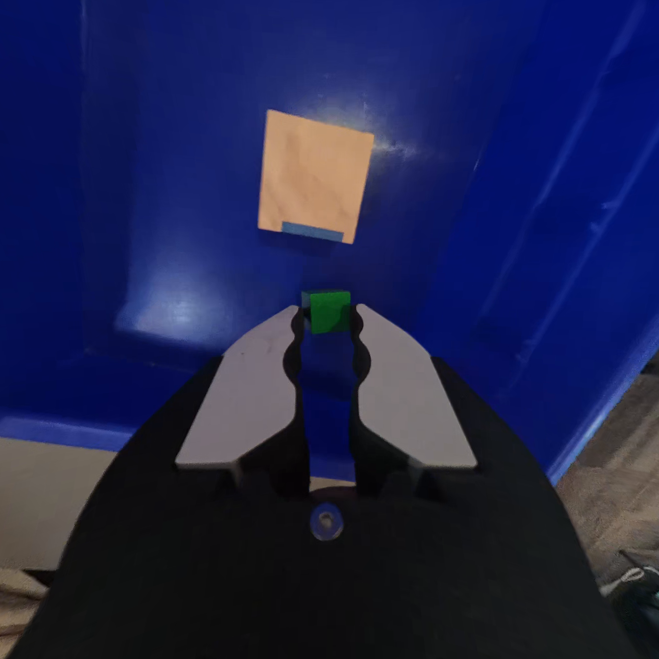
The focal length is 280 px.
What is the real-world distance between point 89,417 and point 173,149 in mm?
131

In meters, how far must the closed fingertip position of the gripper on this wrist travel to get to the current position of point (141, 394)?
0.109

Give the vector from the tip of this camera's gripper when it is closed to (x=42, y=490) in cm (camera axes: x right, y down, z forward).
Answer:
(-20.2, 12.4, 5.2)

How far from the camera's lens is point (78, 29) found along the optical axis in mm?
110

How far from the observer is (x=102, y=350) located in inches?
6.34

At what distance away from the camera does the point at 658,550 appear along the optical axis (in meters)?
1.595

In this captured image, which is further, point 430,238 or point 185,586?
point 430,238

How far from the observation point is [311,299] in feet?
0.414

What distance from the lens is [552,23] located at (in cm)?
11.8

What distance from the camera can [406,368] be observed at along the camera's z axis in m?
0.089

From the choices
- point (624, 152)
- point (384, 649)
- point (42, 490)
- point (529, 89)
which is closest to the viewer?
point (384, 649)

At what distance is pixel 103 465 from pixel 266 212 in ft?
0.694

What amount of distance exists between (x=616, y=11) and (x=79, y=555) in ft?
0.682

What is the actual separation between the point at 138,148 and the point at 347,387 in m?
0.170

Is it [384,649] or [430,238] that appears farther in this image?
[430,238]

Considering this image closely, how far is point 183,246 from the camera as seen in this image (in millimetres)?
146

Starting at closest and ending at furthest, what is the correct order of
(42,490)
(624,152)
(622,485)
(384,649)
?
(384,649) < (624,152) < (42,490) < (622,485)

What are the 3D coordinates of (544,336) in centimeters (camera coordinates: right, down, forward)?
(7.5, 0.2, 9.6)

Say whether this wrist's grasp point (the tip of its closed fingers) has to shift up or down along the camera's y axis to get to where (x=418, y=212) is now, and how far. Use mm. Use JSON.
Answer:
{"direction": "up", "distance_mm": 54}

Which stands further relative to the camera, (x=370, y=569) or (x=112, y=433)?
(x=112, y=433)

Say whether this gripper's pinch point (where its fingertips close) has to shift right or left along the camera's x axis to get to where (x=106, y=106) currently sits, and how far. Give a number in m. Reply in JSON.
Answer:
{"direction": "left", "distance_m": 0.097}

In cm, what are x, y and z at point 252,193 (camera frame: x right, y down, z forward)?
(-3.9, -6.9, 14.0)

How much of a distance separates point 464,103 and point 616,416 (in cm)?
161.3

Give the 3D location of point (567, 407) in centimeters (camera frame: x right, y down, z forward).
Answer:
(7.4, 2.4, 8.6)

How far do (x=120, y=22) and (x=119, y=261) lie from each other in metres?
0.099

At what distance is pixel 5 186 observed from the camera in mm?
100

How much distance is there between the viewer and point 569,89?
0.340 feet
